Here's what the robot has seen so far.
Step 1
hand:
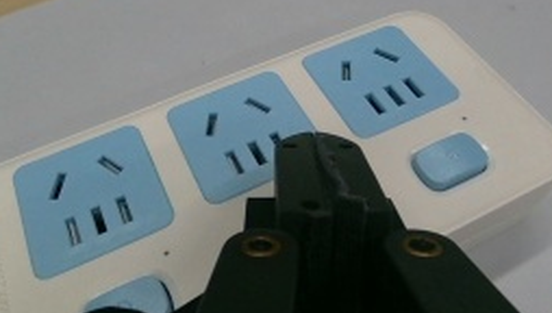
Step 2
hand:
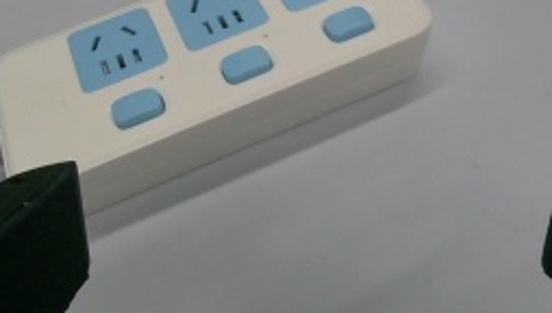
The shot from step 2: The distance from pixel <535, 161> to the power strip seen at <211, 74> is 12.5 cm.
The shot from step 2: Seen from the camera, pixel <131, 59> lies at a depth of 18.1 cm.
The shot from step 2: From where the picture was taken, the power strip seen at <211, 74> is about 17.3 cm away.
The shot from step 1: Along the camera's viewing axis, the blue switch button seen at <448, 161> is 11.6 cm out.
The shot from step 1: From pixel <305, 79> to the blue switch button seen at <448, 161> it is 4.6 cm.
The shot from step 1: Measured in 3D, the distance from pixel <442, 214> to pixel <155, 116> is 7.9 cm.
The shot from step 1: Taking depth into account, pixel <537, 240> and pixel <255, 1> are 14.2 cm apart.
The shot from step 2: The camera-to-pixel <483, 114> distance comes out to 18.8 cm.
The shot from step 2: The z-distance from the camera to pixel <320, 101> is 18.4 cm.
